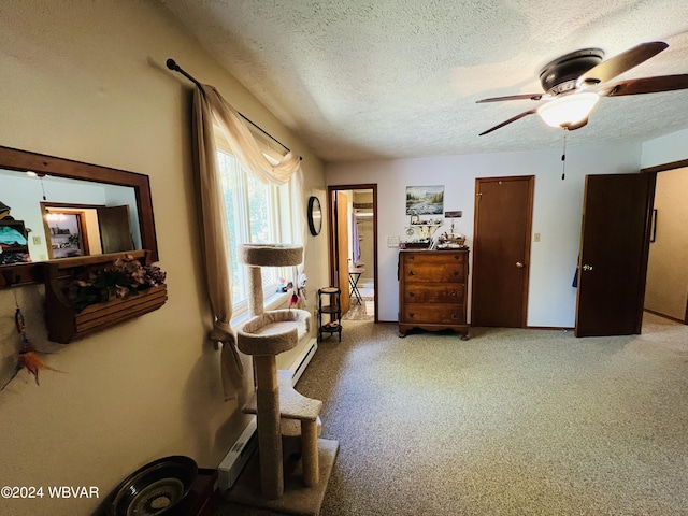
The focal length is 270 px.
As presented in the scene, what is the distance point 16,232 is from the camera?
0.68m

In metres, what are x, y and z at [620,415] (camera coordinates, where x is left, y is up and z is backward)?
(-2.05, -1.17, -2.00)

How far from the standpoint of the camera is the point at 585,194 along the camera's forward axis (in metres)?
3.15

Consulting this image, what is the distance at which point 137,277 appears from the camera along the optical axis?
895 millimetres

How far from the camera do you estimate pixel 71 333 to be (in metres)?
0.73

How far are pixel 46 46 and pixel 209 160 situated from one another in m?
0.58

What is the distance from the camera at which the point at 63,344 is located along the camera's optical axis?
777 mm

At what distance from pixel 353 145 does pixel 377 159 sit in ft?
2.52

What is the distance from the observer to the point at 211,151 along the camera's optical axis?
1301 millimetres

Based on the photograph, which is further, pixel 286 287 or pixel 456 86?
pixel 286 287

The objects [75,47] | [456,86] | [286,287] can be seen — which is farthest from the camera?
[286,287]

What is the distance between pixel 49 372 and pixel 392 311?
3644 mm

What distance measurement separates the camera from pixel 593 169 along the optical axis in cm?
333

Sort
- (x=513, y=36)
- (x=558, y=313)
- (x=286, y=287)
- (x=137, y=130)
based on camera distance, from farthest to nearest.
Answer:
1. (x=558, y=313)
2. (x=286, y=287)
3. (x=513, y=36)
4. (x=137, y=130)

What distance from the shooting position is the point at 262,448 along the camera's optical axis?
54.2 inches

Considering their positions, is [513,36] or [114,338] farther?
[513,36]

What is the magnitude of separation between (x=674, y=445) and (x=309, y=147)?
378 cm

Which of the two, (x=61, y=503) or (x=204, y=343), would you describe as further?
(x=204, y=343)

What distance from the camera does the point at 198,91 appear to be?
126 cm

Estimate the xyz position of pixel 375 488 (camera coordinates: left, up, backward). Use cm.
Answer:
(-18, -128, -150)

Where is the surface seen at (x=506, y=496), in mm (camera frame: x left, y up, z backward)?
(-873, -1276, -1448)

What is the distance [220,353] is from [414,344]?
243cm

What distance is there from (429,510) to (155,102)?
229 centimetres
